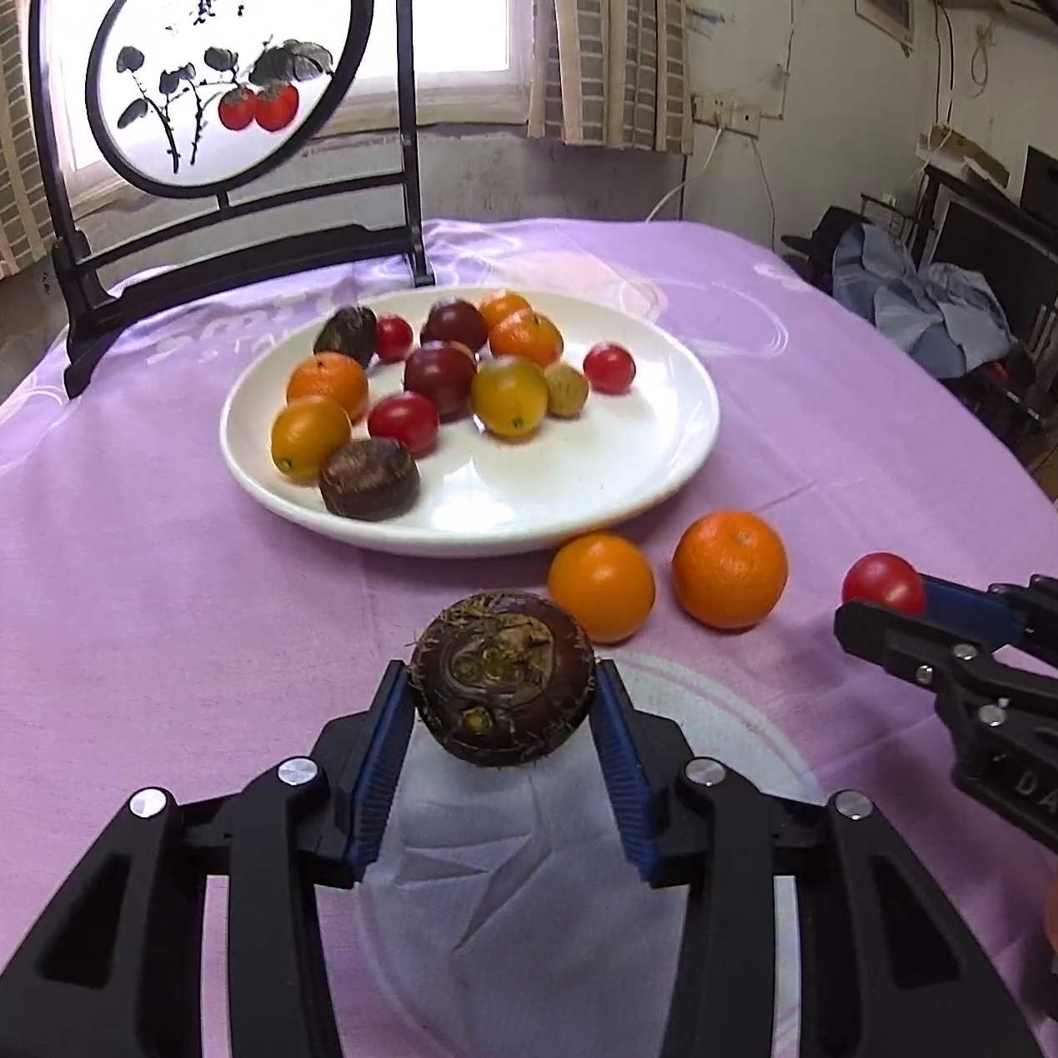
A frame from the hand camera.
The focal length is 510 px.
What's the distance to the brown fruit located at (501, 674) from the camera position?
10.9 cm
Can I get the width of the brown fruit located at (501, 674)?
4.2 cm
